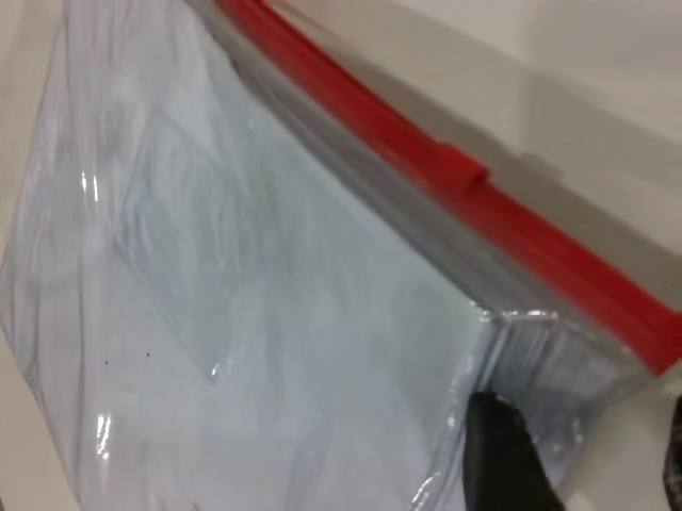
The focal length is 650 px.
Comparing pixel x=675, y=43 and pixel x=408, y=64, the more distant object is pixel x=408, y=64.
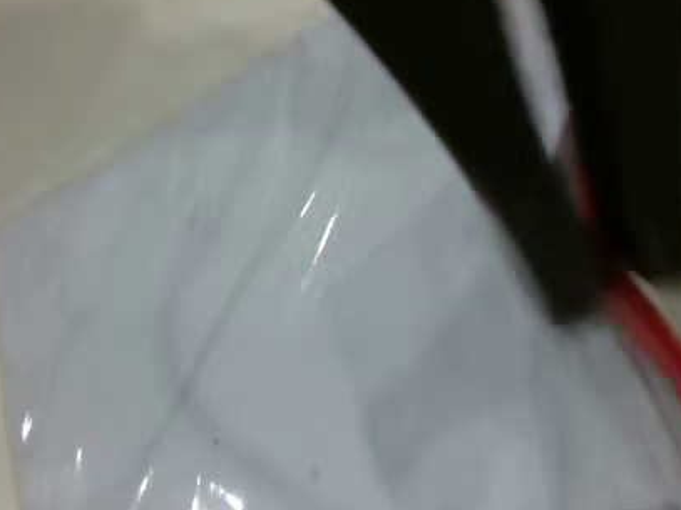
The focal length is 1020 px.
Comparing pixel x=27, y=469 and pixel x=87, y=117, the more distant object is pixel x=87, y=117.
